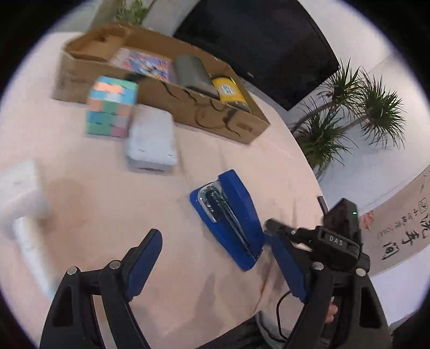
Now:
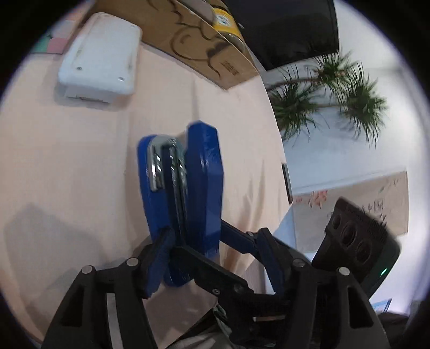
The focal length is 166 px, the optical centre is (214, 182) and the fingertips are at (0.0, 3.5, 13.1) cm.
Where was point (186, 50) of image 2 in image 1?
[207, 122]
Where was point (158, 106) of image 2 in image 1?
[198, 168]
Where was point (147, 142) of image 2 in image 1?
[197, 192]
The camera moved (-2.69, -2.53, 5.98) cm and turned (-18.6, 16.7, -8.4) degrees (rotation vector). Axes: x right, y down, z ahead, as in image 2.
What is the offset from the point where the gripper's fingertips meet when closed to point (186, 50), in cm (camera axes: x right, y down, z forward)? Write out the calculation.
Match in image 1: (207, 122)
Lens distortion: too large to triangulate
Estimated depth ≈ 15.9 cm
Right of the camera ≈ -3.6 cm
Down from the camera ≈ -16.8 cm
Offset = (right, down, depth) - fingertips = (-3.6, -16.8, 15.9) - (0.0, 3.5, 13.1) = (-3.6, -20.3, 2.8) cm
Would the fingertips close on that exact spot? no
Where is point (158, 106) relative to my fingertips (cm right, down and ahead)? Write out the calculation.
Match in image 1: (198, 168)
Lens distortion: too large to triangulate
Estimated depth ≈ 14.6 cm
Right of the camera ≈ -5.6 cm
Down from the camera ≈ -7.6 cm
Offset = (right, down, depth) - fingertips = (-5.6, -7.6, 14.6) - (0.0, 3.5, 13.1) = (-5.6, -11.1, 1.5) cm
Would the fingertips close on that exact spot? no
